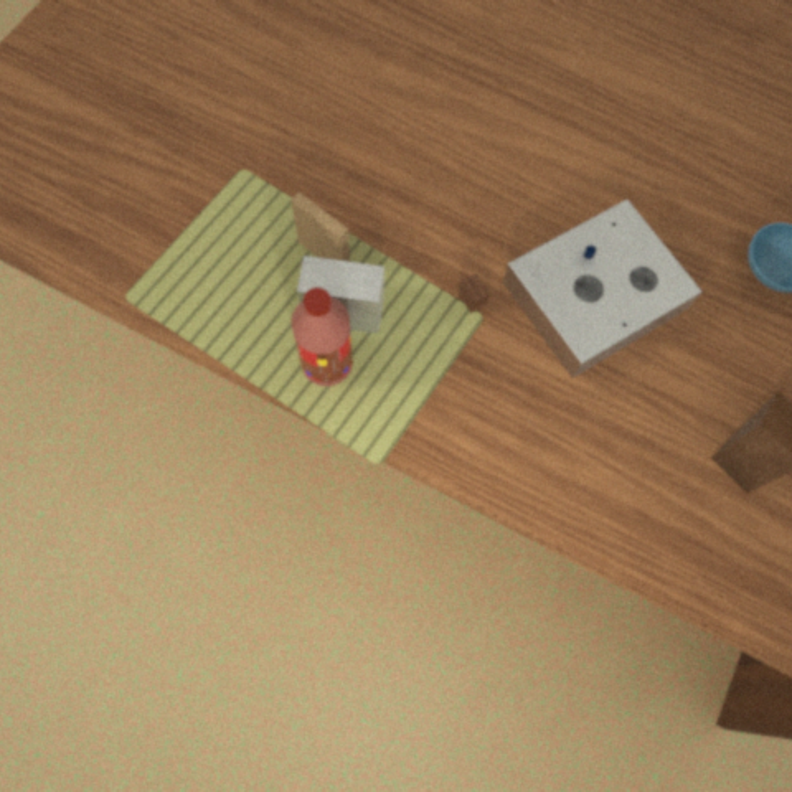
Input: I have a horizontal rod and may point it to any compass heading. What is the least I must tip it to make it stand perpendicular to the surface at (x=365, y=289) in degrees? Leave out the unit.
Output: 90
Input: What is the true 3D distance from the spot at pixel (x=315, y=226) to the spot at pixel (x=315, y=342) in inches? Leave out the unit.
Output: 7
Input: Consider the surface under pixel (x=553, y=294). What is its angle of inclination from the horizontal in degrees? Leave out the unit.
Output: 0
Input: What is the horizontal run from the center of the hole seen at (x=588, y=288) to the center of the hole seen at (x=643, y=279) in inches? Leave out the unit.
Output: 3
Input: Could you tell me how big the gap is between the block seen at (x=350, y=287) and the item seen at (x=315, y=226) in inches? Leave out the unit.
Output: 1
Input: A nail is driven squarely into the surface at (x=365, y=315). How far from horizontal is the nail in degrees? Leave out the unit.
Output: 0
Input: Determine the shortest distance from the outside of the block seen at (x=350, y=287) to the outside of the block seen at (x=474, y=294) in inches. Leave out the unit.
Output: 4
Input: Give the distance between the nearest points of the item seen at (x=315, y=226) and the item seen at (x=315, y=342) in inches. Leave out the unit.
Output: 4
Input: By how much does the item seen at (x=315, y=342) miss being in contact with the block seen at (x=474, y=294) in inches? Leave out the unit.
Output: 7
